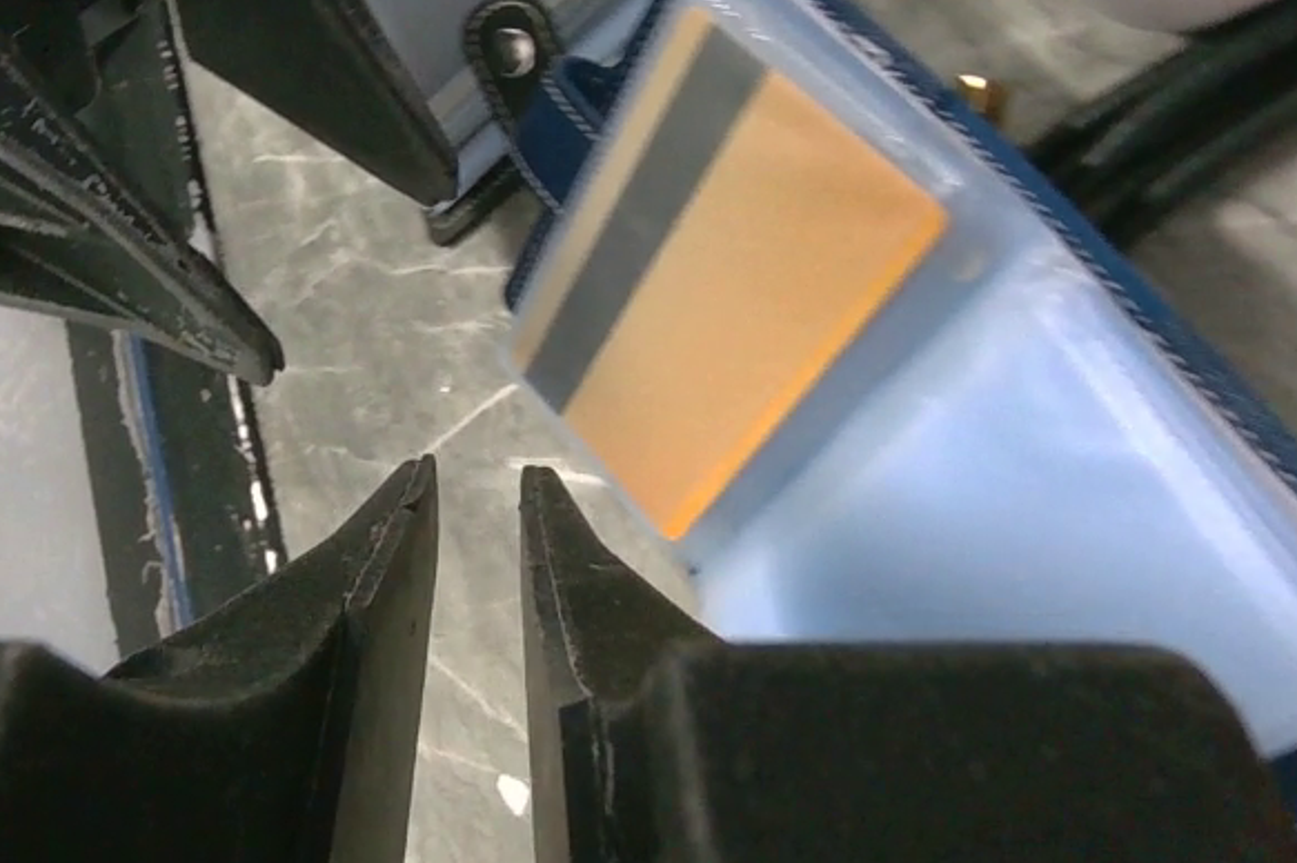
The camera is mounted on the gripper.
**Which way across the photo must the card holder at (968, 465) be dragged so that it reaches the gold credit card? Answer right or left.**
left

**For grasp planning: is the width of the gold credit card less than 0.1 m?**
yep

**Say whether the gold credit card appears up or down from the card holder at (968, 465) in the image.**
up

